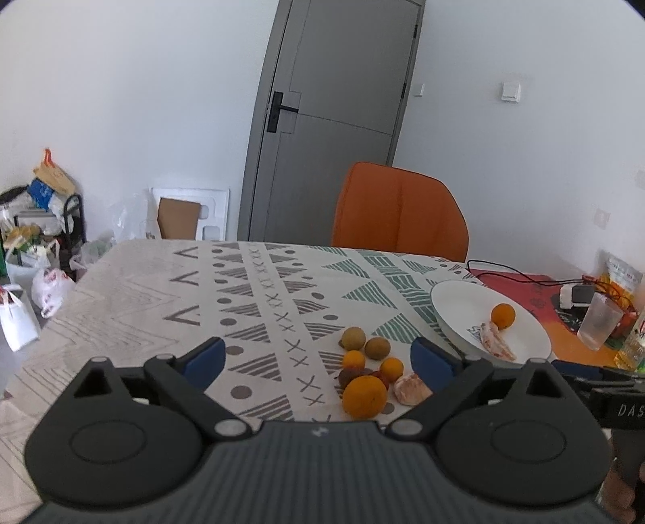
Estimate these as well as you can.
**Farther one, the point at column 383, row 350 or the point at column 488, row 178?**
the point at column 488, row 178

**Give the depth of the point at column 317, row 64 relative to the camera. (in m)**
~1.38 meters

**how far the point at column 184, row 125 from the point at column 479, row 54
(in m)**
~1.54 meters

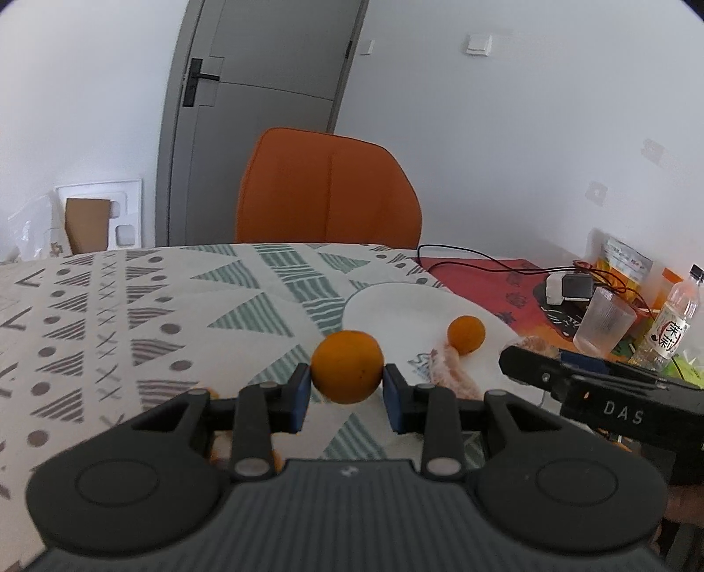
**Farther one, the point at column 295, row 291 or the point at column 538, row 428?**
the point at column 295, row 291

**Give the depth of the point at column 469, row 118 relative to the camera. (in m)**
~0.91 meters

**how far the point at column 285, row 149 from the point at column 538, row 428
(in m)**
~0.69 meters

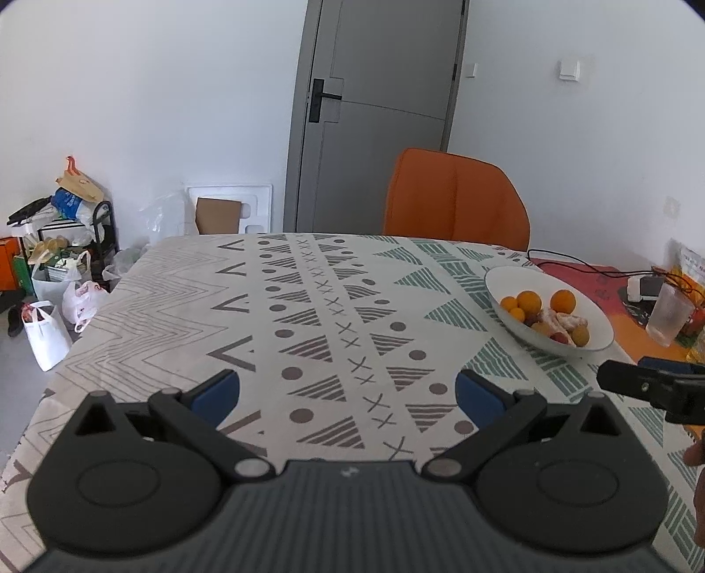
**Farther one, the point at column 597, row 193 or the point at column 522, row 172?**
the point at column 522, row 172

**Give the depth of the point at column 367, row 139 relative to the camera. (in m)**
~1.59 meters

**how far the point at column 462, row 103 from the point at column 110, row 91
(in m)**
~1.89 meters

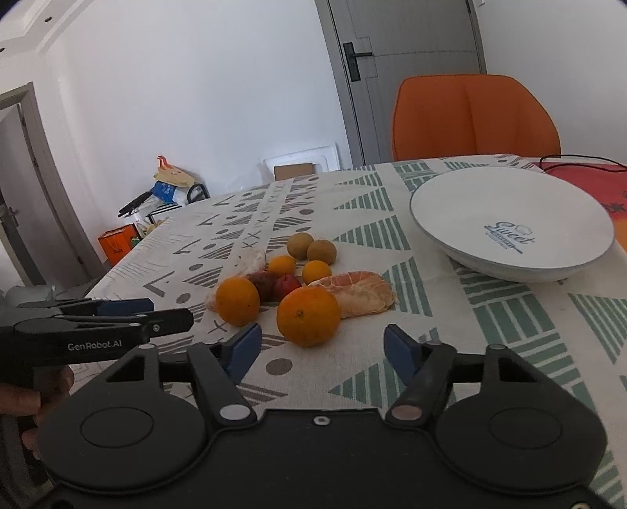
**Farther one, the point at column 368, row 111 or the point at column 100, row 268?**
the point at column 100, row 268

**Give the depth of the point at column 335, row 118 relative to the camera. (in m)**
~1.53 meters

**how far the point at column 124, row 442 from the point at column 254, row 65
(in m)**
~1.80 meters

